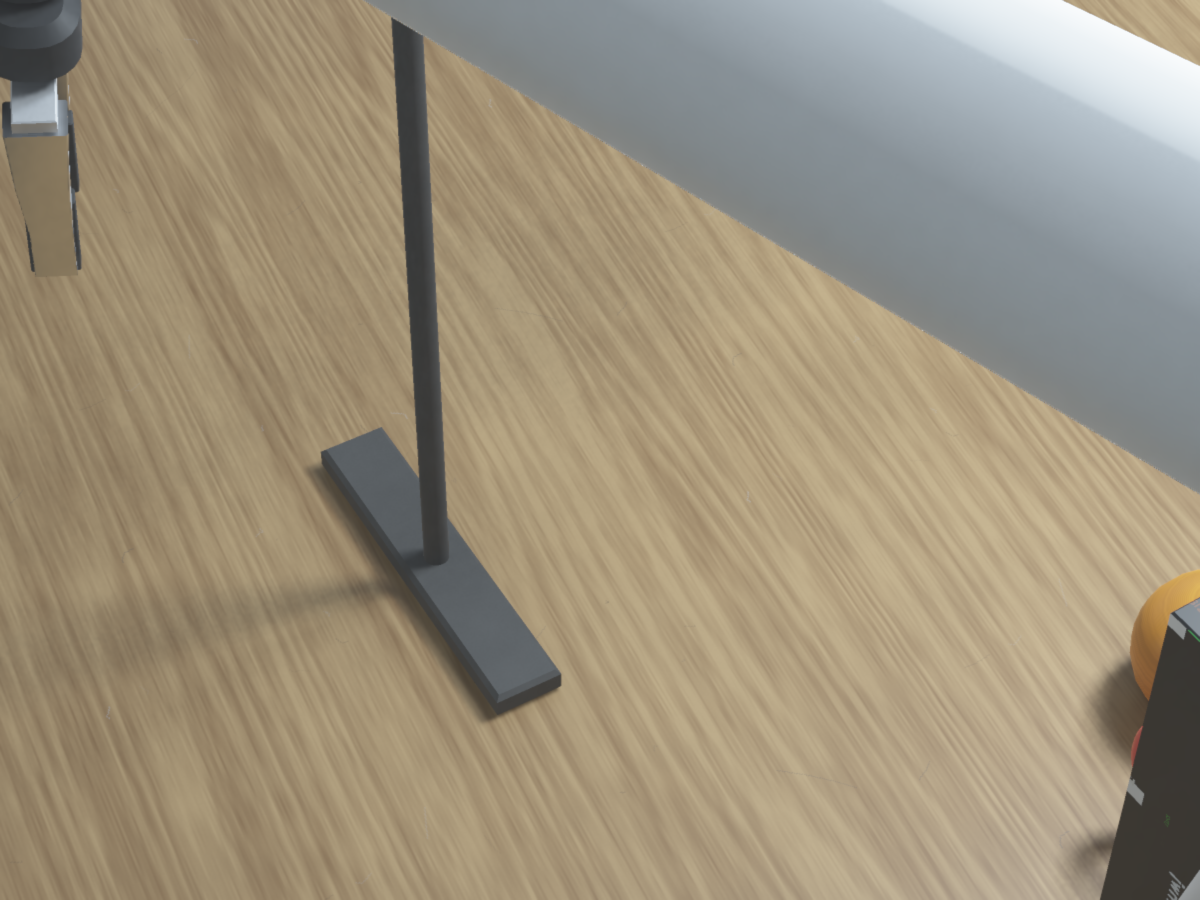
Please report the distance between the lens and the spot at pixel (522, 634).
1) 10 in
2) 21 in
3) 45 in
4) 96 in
3
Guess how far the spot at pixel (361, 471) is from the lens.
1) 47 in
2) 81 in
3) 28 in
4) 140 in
1
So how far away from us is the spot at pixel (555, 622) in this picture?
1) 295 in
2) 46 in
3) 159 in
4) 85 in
2
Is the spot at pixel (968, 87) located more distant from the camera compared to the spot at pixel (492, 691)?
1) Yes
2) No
2
